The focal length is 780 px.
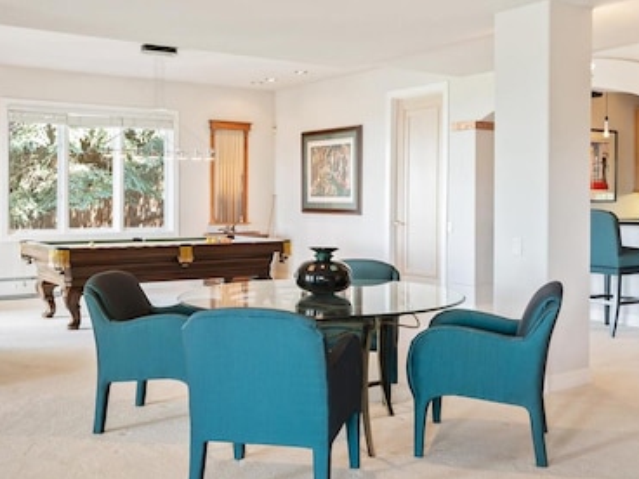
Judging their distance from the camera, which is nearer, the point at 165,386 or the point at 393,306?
the point at 393,306

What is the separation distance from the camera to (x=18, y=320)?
7375 mm

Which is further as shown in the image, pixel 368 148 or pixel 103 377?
pixel 368 148

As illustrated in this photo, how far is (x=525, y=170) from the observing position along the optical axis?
4834mm

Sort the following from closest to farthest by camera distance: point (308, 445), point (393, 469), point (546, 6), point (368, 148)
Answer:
1. point (308, 445)
2. point (393, 469)
3. point (546, 6)
4. point (368, 148)

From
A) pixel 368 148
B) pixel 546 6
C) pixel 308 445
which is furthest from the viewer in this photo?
pixel 368 148

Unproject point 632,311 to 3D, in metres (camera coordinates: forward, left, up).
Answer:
(7.11, -2.88, -0.66)

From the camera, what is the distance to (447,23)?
17.5ft

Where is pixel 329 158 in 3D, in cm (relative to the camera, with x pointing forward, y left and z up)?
(980, -12, 102)

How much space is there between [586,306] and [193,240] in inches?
158

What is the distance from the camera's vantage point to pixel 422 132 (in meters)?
8.66

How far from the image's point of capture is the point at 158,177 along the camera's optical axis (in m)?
10.1

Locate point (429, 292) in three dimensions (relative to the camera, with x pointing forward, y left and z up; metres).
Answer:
(4.26, -0.61, -0.29)

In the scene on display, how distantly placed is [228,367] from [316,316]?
613mm

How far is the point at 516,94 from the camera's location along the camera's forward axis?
16.0 ft

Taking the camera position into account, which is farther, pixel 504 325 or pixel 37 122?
pixel 37 122

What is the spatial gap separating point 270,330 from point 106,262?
396cm

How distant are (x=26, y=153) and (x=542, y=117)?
6.60m

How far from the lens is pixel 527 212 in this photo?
15.8 feet

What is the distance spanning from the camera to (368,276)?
5107 mm

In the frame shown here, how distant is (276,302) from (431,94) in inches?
199

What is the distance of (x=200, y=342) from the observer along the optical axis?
294 centimetres

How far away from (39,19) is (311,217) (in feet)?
17.4
